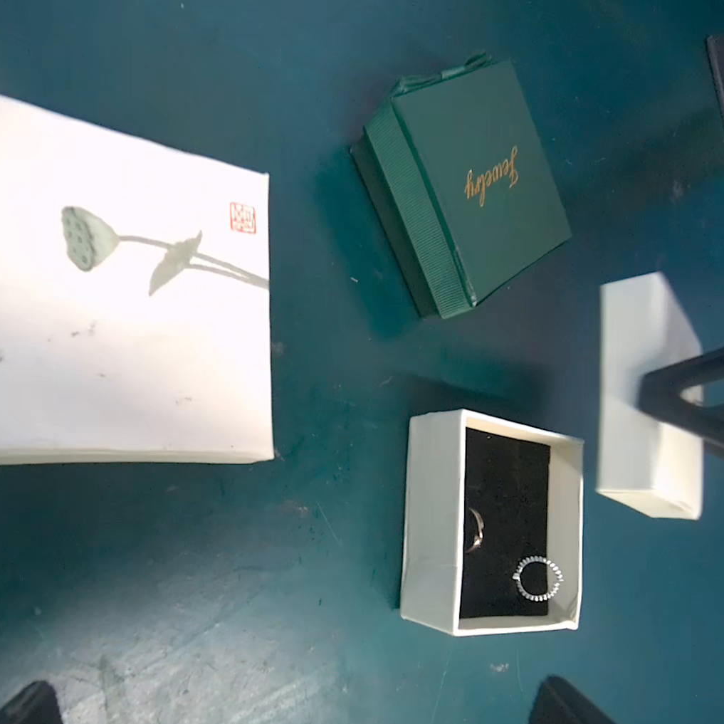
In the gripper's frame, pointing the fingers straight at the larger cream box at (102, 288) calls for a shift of 52 mm to the left and 57 mm up.
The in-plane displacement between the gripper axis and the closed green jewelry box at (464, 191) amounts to 70 mm to the right and 73 mm up.
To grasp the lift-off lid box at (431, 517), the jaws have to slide right.
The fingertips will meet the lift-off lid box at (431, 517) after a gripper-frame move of 57 mm to the right, 43 mm down and 100 mm forward.
